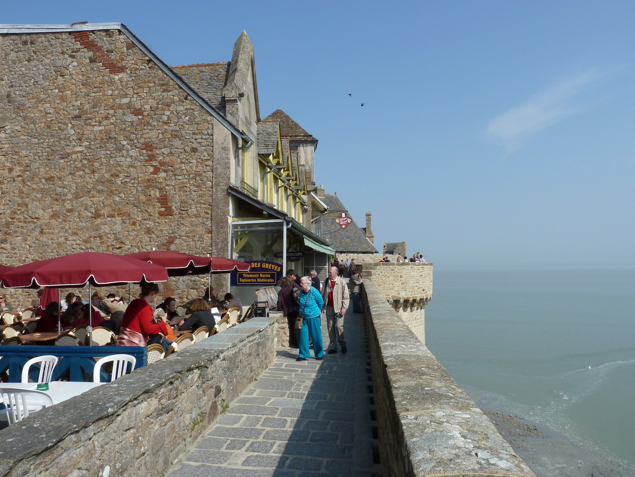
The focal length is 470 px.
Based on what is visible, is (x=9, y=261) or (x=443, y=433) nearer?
(x=443, y=433)

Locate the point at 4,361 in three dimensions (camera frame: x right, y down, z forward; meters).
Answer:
(-3.74, 1.47, 5.67)

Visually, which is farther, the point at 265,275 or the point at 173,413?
the point at 265,275

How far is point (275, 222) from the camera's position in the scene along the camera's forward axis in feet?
41.6

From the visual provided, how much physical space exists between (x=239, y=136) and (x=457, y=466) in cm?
1311

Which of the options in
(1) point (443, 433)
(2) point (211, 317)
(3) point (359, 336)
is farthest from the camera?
(3) point (359, 336)

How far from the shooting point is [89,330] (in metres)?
6.89

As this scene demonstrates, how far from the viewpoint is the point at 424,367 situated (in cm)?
352

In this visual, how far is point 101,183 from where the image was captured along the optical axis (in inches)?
548

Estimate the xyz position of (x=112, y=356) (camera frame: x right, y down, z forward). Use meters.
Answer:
(-2.21, 1.27, 5.11)

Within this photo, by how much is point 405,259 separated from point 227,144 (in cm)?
5098

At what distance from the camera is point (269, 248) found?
51.6 feet

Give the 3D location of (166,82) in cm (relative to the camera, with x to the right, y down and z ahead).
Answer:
(-438, -452, 1372)

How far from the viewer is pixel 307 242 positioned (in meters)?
15.2

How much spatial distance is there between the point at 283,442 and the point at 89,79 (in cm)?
1322

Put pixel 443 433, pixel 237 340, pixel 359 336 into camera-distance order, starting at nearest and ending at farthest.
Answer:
1. pixel 443 433
2. pixel 237 340
3. pixel 359 336

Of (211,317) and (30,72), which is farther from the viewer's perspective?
(30,72)

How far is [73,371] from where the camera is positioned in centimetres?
555

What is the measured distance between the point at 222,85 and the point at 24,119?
5.99 meters

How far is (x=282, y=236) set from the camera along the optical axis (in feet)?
51.2

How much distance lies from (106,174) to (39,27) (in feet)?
16.2

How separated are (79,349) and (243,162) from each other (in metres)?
10.3

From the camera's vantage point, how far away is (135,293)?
45.6ft
